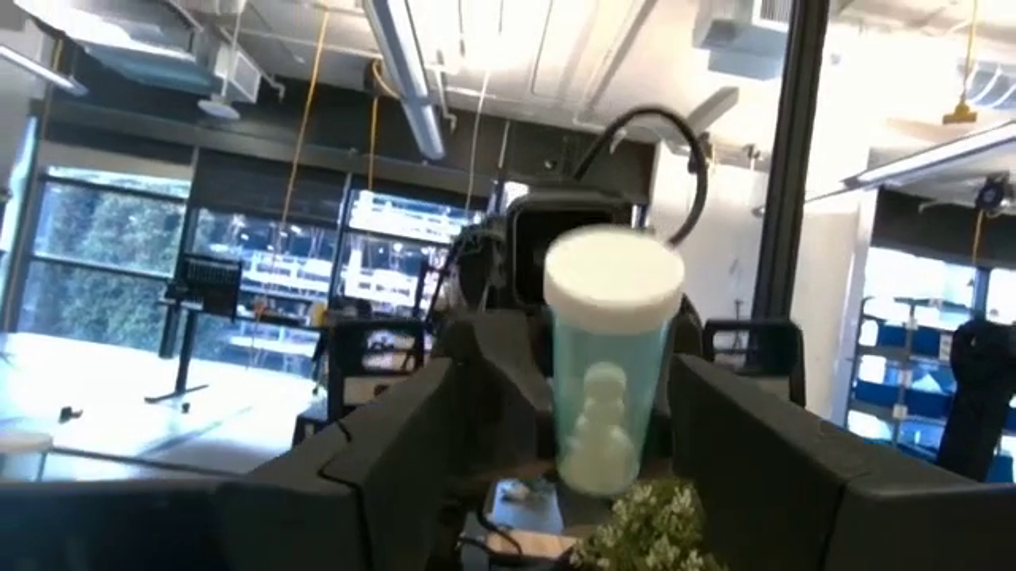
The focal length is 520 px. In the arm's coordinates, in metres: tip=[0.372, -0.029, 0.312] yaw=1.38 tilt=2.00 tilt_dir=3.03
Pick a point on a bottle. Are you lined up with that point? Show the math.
Bottle: pixel (611, 381)
Going straight down, the gripper lands at: (559, 390)
Gap right in the picture ≈ 0.009 m
Gap up in the picture ≈ -0.009 m
Picture right, in the arm's axes = (cos(yaw), sin(yaw)) = (cos(1.38), sin(1.38)) = (0.190, 0.982)
Picture up, in the arm's axes = (-sin(yaw), cos(yaw)) = (-0.982, 0.190)
Move = gap right × picture right + gap up × picture up = 0.009 × (0.190, 0.982) + (-0.009) × (-0.982, 0.190) = (0.011, 0.007) m
Target = tip + move = (0.372, -0.029) + (0.011, 0.007) = (0.383, -0.022) m
Length of the move = √(0.011² + 0.007²) = 0.013 m
Lined up (within 0.02 m)? 0.013 < 0.02, so yes
